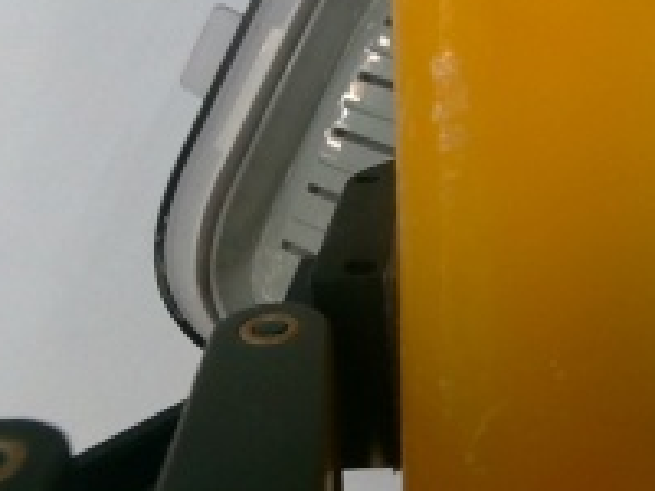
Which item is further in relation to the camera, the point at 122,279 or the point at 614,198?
the point at 122,279

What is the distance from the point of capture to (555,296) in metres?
0.068

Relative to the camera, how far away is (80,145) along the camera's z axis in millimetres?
241

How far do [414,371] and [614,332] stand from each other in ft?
0.068

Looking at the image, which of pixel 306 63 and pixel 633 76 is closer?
pixel 633 76

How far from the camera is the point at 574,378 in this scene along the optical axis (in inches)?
2.67

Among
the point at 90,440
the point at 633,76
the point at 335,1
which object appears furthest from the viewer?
the point at 90,440

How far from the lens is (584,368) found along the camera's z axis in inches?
2.67

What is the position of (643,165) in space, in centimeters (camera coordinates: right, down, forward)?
(3.2, -0.8, 6.7)

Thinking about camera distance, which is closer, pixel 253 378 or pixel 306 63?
pixel 253 378

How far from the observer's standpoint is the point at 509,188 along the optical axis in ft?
0.226

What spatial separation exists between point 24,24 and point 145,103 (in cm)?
5.1

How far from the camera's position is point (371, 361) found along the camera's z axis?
0.280ft

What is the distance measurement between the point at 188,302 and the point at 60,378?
84 millimetres

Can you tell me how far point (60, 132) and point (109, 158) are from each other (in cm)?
1.9

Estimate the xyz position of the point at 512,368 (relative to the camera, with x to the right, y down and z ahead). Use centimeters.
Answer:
(1.9, 1.2, 6.9)

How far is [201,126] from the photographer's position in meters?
0.166

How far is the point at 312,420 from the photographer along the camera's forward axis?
6.5 centimetres

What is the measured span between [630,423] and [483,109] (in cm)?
3.5

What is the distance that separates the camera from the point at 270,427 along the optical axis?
0.214 feet

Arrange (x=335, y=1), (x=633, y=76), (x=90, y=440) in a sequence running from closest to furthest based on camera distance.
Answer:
(x=633, y=76), (x=335, y=1), (x=90, y=440)

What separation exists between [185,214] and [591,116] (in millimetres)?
117

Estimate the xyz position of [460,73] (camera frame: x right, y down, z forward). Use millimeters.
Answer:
(13, -17, 70)
